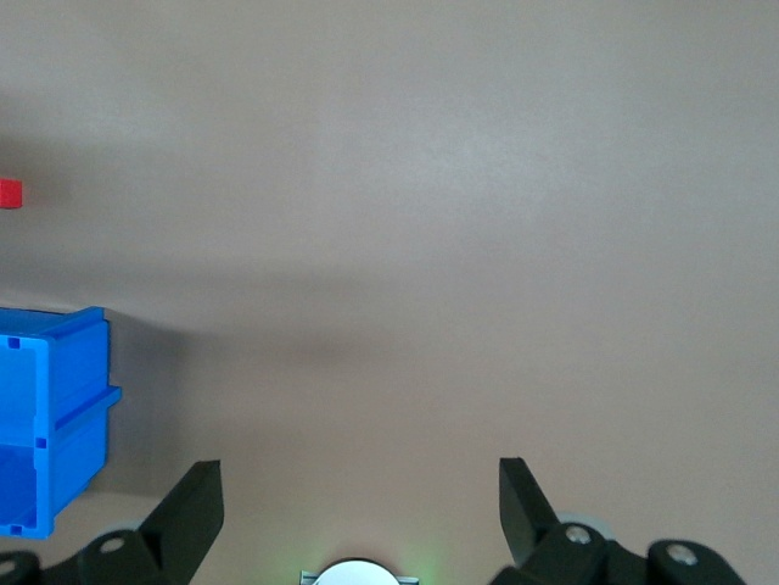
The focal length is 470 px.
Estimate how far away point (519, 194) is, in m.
0.63
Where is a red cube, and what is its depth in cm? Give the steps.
Pixel: (11, 191)
Endpoints: (11, 178), (11, 209)
Apparent size = 209 − 178 = 31 px
Actual size ≈ 4.0 cm
Depth = focal length × actual size ÷ apparent size = 470 × 4.0 ÷ 31 = 60.6 cm
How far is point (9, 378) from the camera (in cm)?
65.7
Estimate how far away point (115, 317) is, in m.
0.66
